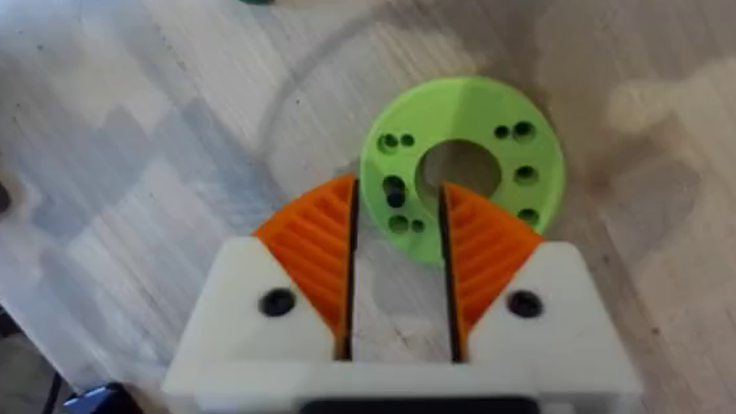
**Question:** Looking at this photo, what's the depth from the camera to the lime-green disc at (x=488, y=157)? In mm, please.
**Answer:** I'd say 219 mm.

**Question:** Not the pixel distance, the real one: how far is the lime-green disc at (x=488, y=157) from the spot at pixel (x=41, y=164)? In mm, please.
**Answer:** Estimated: 250 mm.

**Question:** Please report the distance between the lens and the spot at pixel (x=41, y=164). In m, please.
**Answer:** Around 0.282 m.

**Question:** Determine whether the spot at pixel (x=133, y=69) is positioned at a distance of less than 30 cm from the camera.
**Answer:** Yes.

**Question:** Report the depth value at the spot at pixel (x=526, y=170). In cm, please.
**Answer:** Around 21.3 cm.

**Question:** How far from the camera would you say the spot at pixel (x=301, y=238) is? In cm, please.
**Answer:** 14.3 cm.

